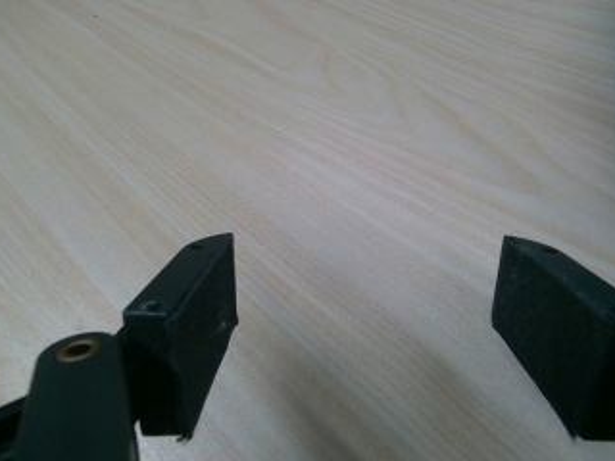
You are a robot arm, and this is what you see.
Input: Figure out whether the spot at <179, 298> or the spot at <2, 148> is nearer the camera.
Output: spot at <179, 298>
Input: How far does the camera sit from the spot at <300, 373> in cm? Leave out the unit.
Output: 12.2
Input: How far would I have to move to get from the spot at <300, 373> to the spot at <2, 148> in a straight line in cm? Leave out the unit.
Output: 16.8
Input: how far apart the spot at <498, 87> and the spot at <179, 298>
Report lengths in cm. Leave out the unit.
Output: 17.3
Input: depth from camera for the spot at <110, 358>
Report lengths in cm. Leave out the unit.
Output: 6.3
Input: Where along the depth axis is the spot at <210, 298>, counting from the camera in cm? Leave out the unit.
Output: 8.2
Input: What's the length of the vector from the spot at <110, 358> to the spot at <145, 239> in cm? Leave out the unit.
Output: 9.7
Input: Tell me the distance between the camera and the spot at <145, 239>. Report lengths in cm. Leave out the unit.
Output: 15.4
